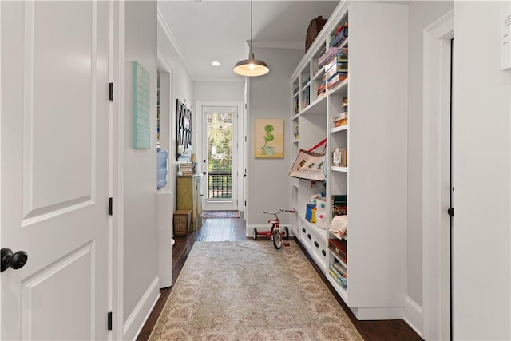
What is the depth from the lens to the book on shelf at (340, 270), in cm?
229.7
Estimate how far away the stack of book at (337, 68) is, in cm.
220.3
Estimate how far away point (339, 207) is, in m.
2.412
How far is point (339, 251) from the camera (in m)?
2.278
